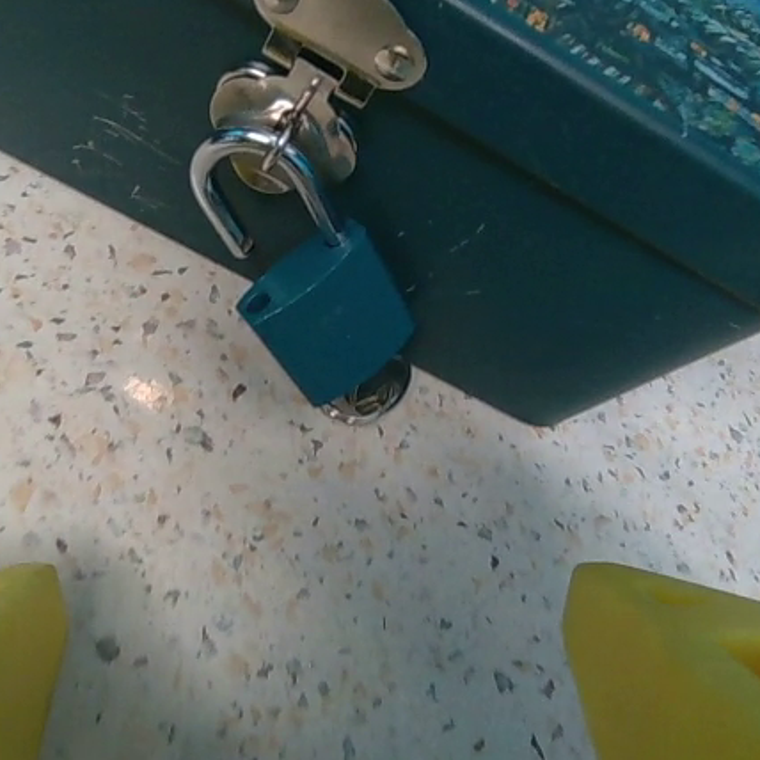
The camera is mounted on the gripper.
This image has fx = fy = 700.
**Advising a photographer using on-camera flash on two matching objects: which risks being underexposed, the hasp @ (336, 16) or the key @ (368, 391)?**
The key.

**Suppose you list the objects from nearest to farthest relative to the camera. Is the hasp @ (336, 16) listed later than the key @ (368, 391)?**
No.

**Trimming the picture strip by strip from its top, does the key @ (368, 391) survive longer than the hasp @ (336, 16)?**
Yes.

